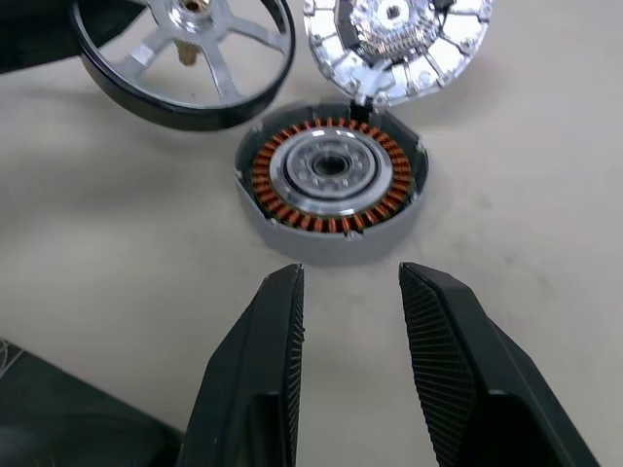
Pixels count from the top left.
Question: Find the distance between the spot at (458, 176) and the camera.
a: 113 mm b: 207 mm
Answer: b

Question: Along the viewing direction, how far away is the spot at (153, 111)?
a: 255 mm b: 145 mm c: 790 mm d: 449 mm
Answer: b

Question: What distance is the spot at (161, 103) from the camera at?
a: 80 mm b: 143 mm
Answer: b

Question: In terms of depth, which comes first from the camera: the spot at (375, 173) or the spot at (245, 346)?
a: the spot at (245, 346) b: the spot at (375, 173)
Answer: a

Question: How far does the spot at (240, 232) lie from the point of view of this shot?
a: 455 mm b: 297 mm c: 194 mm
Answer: c

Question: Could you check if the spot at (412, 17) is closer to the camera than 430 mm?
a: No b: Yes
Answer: b

